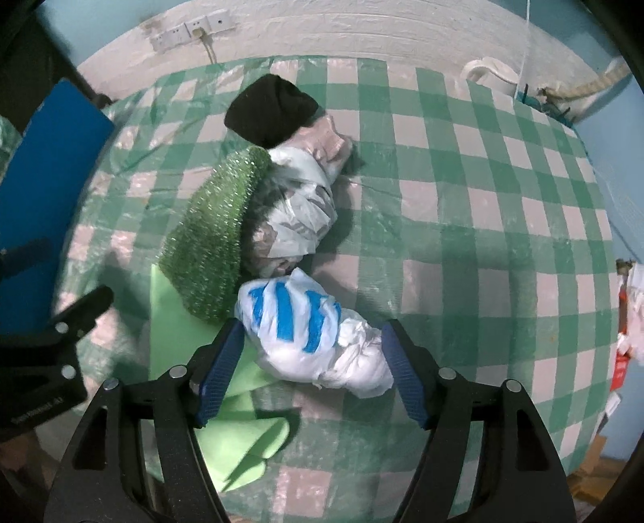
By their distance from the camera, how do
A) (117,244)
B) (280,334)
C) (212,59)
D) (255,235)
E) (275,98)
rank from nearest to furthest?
(280,334), (255,235), (275,98), (117,244), (212,59)

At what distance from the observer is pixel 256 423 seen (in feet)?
0.35

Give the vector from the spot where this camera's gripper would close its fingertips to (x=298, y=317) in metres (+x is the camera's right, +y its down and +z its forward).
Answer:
(-0.006, -0.014, -0.031)

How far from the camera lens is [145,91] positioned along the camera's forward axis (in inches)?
9.01

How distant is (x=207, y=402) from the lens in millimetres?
67

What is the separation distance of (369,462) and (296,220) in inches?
5.90

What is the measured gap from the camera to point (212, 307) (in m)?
0.13

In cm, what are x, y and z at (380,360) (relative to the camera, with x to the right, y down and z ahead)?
(3.2, 4.7, 10.7)

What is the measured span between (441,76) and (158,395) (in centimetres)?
31.2

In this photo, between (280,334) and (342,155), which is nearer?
(280,334)

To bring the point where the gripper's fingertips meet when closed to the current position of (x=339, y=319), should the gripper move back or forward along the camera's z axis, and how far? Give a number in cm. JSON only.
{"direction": "back", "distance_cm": 2.4}

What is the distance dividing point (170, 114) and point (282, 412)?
11.43 inches

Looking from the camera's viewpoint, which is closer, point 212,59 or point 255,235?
point 255,235

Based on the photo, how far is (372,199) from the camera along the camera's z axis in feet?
0.55

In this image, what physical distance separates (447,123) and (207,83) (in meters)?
0.25

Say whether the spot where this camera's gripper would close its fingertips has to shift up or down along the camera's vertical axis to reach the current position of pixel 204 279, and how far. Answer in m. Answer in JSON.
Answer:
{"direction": "up", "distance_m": 0.026}

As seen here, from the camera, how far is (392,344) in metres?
0.10

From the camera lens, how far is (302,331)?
9.6 cm

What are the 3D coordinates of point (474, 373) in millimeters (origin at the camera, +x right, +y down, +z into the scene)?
(107, 75, 125)

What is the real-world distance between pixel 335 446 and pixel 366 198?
0.537 ft

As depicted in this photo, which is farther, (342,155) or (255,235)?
(342,155)

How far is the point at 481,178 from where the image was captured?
16.3 centimetres

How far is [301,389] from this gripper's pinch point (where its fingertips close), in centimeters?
4.0

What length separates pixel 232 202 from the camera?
4.49 inches

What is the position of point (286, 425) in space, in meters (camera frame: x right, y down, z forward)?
(-0.014, 0.091, 0.114)

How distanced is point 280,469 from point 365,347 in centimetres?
9.4

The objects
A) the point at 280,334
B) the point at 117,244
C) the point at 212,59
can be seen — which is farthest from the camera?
the point at 212,59
